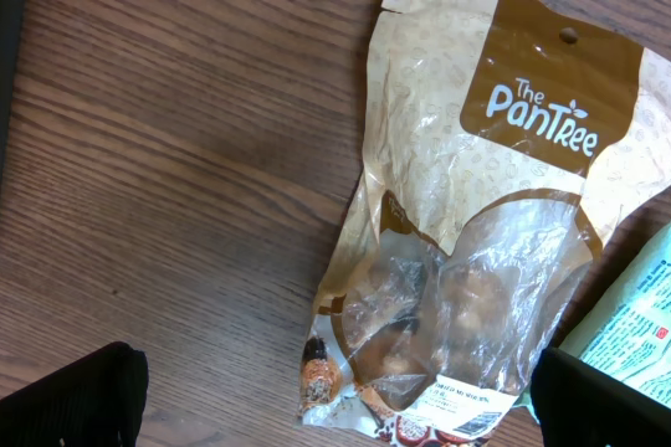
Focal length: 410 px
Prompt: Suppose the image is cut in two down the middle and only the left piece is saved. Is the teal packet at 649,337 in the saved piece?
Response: no

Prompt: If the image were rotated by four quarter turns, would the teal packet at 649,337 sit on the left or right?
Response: right

